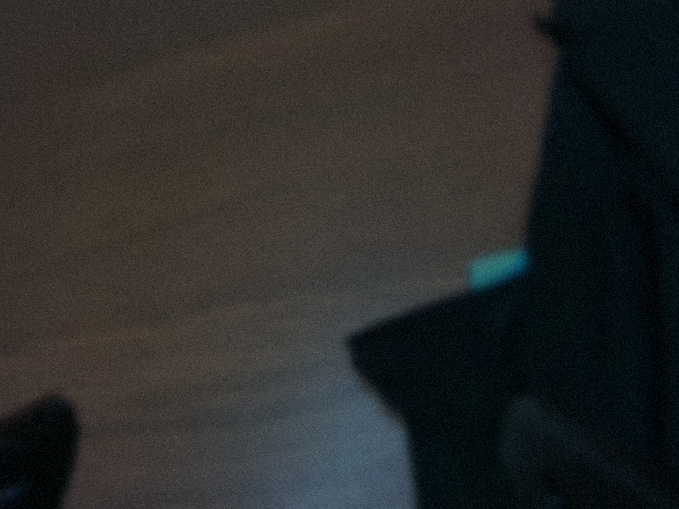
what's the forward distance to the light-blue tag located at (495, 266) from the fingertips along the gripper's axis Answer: 21.8 cm
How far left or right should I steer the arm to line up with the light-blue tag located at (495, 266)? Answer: 14.3 cm right
